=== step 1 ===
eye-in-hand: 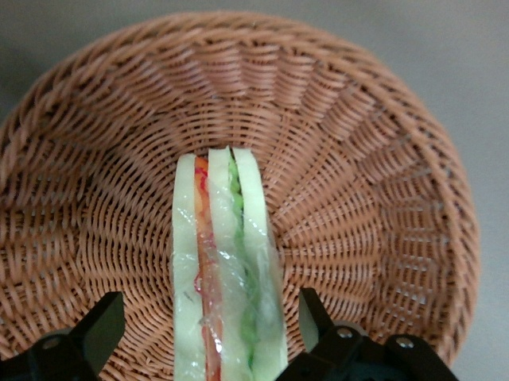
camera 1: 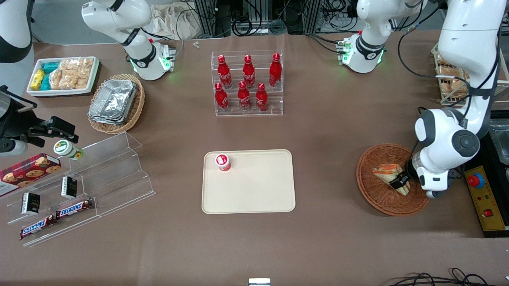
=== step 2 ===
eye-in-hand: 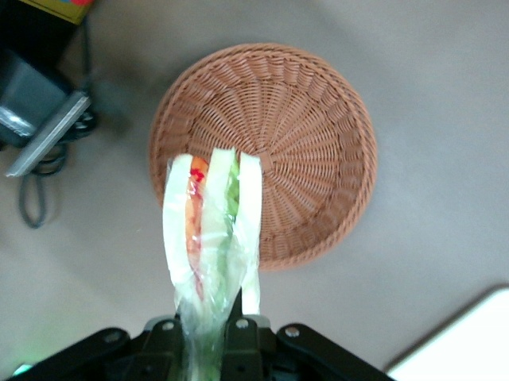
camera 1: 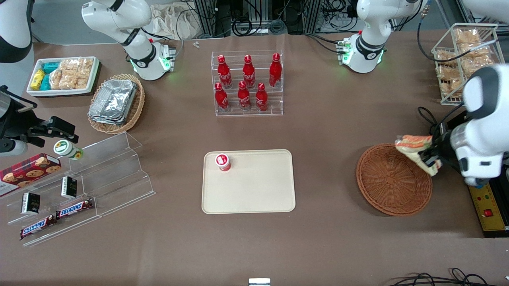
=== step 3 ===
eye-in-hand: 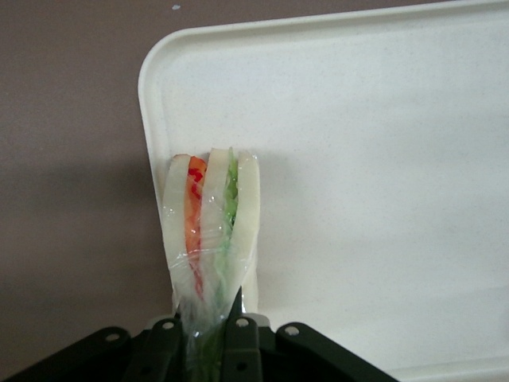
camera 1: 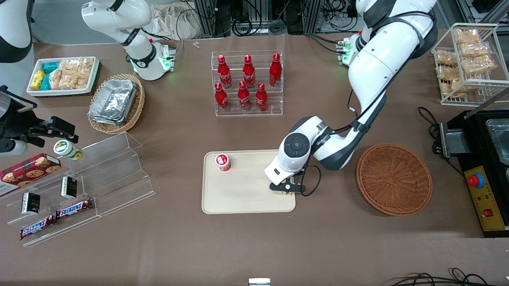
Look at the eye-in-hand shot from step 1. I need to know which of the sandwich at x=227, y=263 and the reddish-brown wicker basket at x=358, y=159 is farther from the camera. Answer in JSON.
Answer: {"estimate": "reddish-brown wicker basket"}
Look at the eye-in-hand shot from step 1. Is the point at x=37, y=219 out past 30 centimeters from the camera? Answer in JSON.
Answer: {"estimate": false}
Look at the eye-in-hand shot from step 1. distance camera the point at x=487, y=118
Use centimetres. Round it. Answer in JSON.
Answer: {"estimate_cm": 22}
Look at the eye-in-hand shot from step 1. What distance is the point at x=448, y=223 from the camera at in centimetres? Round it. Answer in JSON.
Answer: {"estimate_cm": 17}
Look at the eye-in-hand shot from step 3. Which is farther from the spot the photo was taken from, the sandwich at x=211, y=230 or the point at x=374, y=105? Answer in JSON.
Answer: {"estimate": "point at x=374, y=105"}
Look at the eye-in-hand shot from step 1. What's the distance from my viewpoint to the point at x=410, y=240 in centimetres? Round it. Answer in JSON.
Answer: {"estimate_cm": 20}
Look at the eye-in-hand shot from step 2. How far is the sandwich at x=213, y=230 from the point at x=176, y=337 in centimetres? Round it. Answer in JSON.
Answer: {"estimate_cm": 5}
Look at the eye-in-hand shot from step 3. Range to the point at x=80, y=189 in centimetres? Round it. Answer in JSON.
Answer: {"estimate_cm": 20}
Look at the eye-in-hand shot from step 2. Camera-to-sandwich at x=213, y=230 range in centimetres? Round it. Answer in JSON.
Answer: {"estimate_cm": 14}
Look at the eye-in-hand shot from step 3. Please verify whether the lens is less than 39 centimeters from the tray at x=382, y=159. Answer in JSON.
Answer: {"estimate": true}
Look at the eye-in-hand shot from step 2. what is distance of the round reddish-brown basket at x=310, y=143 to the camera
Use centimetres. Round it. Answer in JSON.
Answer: {"estimate_cm": 42}
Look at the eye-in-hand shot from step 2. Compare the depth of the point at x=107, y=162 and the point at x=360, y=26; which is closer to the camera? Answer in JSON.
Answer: {"estimate": "point at x=360, y=26"}
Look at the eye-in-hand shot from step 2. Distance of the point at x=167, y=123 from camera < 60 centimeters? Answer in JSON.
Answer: {"estimate": true}
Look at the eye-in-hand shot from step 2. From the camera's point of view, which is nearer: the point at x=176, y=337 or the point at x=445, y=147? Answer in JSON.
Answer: {"estimate": "point at x=176, y=337"}
